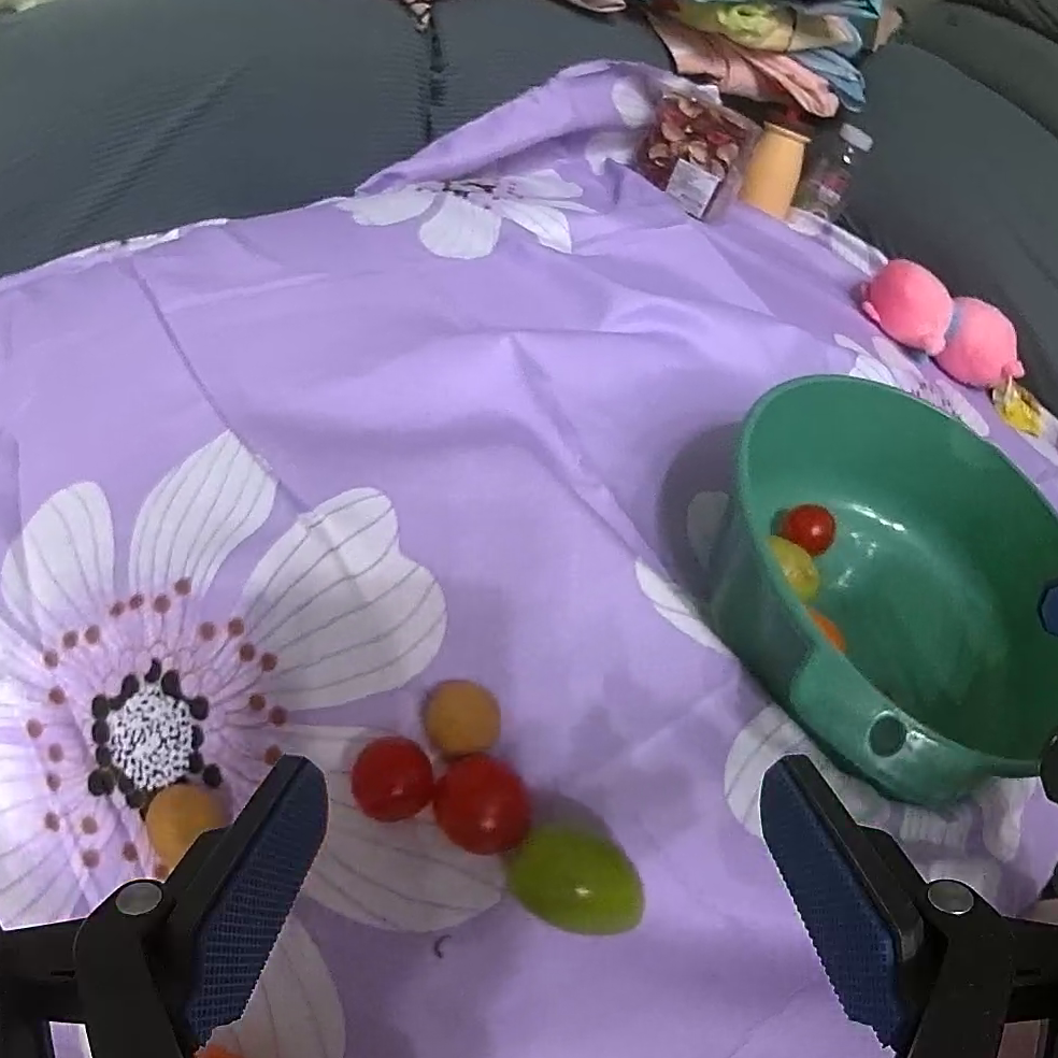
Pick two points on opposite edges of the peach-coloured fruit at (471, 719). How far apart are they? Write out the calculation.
Physical span ≈ 2.6 cm
Opposite edges: (422, 719), (500, 719)
Span in the image = 500 - 422 = 78 px
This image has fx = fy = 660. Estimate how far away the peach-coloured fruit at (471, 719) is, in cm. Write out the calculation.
Depth = focal length × physical span / span in the image = 660 × 2.6 / 78 = 22.0 cm
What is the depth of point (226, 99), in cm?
36.1
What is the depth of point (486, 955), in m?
0.185
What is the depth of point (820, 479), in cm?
32.1
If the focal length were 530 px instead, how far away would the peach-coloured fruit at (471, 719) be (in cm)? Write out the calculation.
Depth = focal length × physical span / span in the image = 530 × 2.6 / 78 = 17.7 cm
